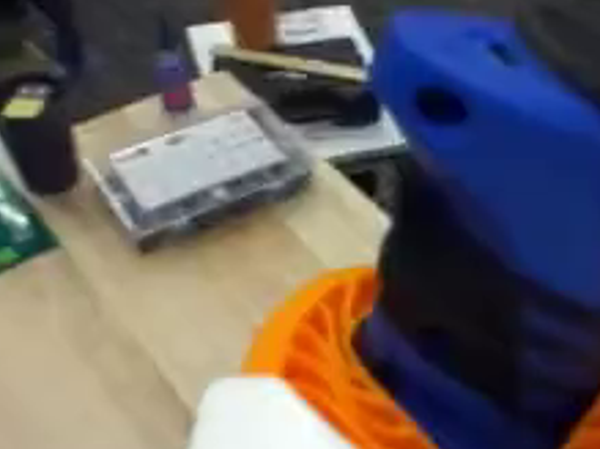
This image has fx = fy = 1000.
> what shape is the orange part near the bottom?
it's curved like a ring, with ribs across it.
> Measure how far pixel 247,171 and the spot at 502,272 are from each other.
87.3cm
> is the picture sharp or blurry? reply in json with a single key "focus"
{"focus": "blurry"}
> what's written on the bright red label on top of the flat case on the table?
the label on top of the flat case is white, not red, and its writing is too blurry to read.
